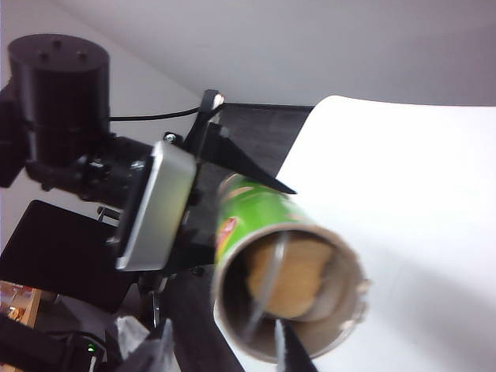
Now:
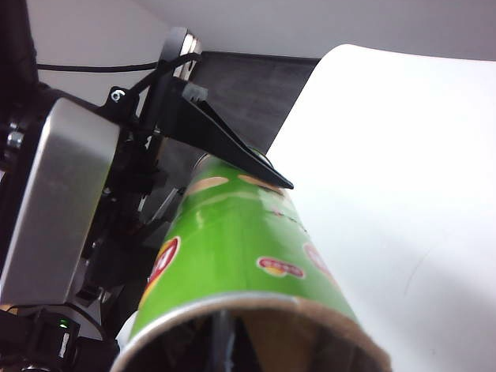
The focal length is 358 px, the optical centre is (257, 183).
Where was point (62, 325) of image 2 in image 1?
[90, 348]
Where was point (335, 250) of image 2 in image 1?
hidden
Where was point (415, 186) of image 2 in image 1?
[395, 207]
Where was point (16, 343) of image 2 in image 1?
[53, 362]
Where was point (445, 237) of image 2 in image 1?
[420, 246]
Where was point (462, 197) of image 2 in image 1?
[431, 213]
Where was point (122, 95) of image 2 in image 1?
[174, 137]
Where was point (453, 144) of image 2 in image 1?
[422, 171]
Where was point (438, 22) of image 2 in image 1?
[417, 71]
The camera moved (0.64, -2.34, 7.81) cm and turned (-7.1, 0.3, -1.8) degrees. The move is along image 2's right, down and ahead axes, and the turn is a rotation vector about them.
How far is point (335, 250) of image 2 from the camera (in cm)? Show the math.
In image 1: hidden, so can't triangulate
Depth ≈ 41.4 cm
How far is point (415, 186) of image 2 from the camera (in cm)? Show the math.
In image 1: (395, 207)
Lens distortion: small
Corrected for the turn = (395, 207) rotated by (7.1, -0.3, 1.8) degrees = (393, 167)
Shift in x = 393 - 415 = -22 px
Pixels from centre = 393 - 257 = 136 px
Depth = (focal length * move right - pixels from centre * move ahead) / shift = (358 * 0.64 - 136 * 7.81) / (-22) = (229.12 - 1062.16) / (-22) = -833.04 / (-22) = 37.9 cm
